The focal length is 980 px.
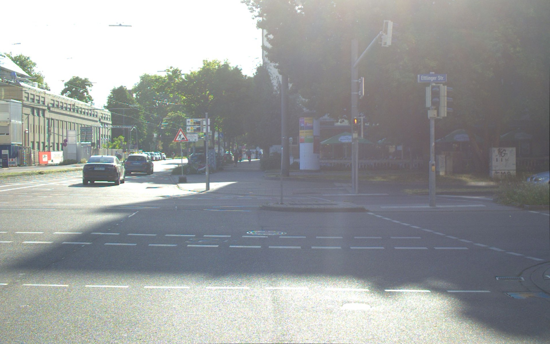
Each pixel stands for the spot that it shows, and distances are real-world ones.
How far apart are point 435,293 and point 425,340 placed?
3005 millimetres

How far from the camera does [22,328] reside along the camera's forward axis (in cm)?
869

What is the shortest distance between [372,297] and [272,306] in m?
1.38

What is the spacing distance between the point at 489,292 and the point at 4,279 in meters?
5.87

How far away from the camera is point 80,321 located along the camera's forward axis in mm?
9134

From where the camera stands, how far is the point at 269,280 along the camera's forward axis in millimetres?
12260

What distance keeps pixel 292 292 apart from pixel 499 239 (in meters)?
7.79

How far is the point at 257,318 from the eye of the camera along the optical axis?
9.52 m

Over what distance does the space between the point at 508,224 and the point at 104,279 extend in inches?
443

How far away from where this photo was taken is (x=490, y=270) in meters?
13.7

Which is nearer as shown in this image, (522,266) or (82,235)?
(522,266)

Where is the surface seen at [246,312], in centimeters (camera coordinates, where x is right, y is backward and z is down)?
(-26, -970, 142)

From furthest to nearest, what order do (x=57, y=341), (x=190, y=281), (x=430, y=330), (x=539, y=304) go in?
1. (x=190, y=281)
2. (x=539, y=304)
3. (x=430, y=330)
4. (x=57, y=341)

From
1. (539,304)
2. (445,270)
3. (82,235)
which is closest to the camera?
(539,304)

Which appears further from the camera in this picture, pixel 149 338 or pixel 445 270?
pixel 445 270

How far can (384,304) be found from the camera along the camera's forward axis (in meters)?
10.6

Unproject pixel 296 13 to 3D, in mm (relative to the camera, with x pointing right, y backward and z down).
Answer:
(1134, -47611, -7465)

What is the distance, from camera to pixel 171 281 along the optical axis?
39.3ft

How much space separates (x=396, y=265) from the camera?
14157 millimetres

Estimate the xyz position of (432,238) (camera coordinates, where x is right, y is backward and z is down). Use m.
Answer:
(2.97, -18.28, 1.29)

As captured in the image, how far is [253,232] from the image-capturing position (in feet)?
62.9

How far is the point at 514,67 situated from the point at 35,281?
3406cm

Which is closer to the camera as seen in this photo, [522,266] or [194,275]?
[194,275]
